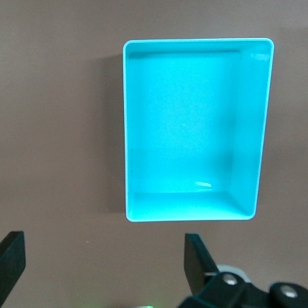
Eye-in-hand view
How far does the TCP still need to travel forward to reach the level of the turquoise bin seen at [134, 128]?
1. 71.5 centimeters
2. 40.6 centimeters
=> 2.
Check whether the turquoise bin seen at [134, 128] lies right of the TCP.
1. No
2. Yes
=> 2.
